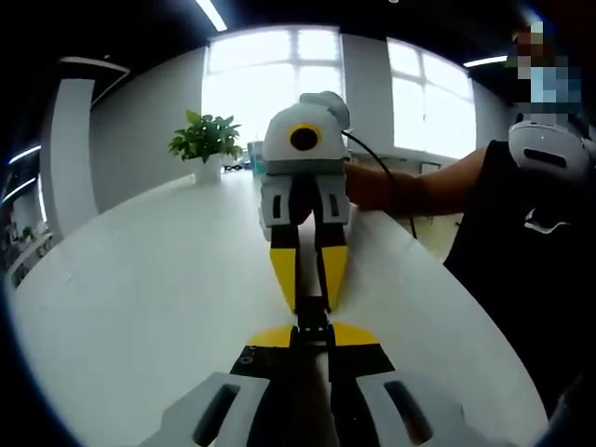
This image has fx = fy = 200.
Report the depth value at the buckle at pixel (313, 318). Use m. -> ~0.131 m
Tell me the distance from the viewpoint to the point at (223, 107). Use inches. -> ~72.7 in
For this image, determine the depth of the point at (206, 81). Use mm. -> ~1629 mm
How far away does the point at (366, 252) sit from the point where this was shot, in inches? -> ~8.9 in
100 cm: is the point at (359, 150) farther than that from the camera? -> Yes
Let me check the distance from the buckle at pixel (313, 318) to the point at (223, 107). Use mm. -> ~2555 mm
